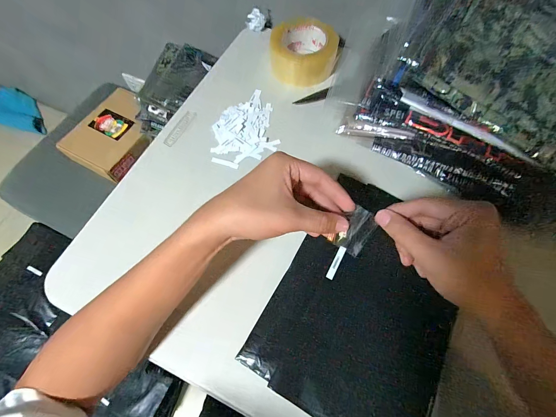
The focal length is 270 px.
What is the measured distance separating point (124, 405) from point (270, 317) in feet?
2.498

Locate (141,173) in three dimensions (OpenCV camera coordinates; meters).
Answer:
(-0.207, -0.053, 0.411)

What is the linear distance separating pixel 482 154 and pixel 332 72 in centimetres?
26.9

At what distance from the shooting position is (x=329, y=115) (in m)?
0.458

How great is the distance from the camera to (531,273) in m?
0.349

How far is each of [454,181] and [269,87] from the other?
33.0 cm

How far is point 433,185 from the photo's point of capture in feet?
1.306

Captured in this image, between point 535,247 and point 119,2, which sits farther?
point 119,2

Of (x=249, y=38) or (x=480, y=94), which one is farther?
(x=249, y=38)

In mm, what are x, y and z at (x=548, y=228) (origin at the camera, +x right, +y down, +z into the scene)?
(338, 25, 339)

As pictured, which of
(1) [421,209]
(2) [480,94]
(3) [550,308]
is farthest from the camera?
(3) [550,308]

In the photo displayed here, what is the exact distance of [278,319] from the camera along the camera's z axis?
312 mm

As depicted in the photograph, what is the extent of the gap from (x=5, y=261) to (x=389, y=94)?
3.480ft

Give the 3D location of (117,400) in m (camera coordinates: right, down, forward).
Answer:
(-0.457, 0.549, 0.774)

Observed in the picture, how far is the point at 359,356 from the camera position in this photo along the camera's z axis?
301 millimetres

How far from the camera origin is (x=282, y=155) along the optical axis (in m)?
0.262

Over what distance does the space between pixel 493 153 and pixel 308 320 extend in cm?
29.5

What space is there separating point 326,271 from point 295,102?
0.949 ft

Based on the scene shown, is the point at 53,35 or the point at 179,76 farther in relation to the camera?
the point at 53,35

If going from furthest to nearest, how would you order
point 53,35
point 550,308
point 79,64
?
point 79,64 → point 53,35 → point 550,308

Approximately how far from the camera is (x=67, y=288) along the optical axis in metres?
0.349

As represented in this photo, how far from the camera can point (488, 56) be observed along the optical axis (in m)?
0.306

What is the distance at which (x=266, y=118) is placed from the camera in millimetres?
451
